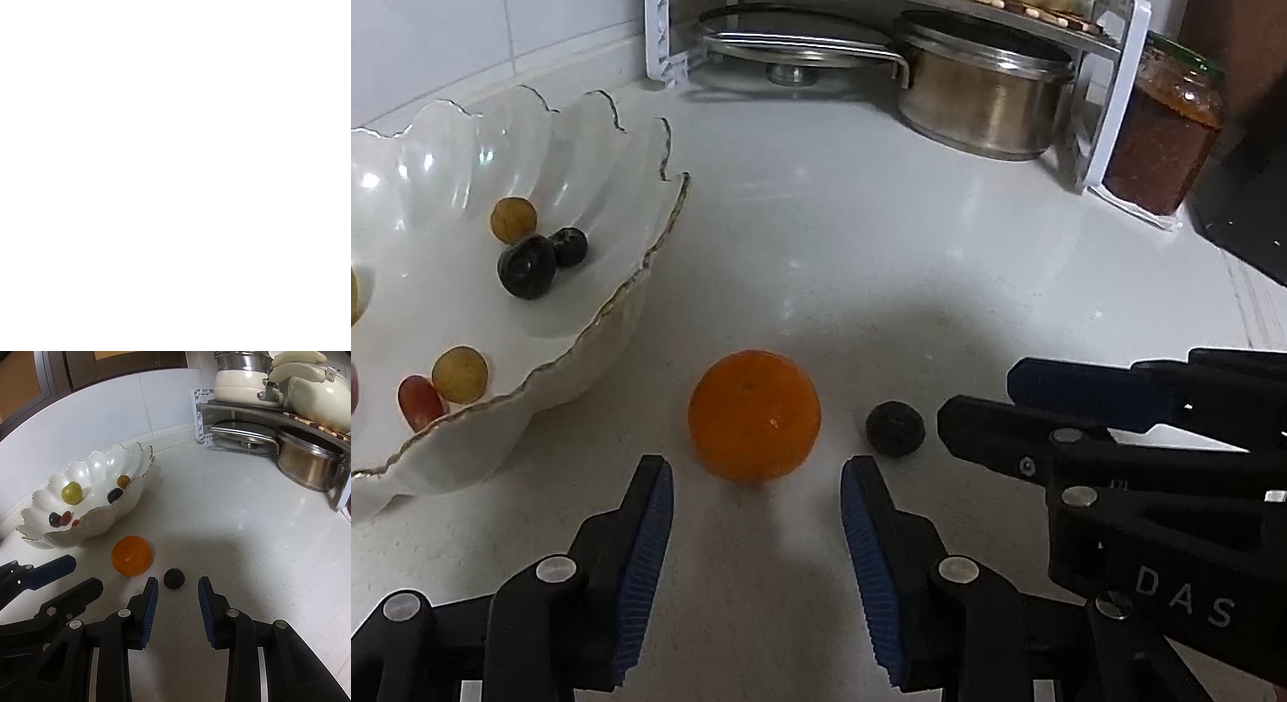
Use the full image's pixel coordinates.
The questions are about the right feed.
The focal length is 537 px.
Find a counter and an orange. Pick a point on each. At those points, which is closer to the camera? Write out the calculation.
Counter: at (938, 265), depth ≈ 28.3 cm
Orange: at (755, 415), depth ≈ 17.1 cm
Comparison: 17.1 < 28.3
Closer: orange
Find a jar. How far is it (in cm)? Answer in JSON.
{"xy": [1163, 135], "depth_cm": 30.6}
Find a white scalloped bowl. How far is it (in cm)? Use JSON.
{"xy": [589, 152], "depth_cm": 26.5}
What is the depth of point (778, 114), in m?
0.431
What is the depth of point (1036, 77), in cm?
33.1
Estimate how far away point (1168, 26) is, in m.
0.345
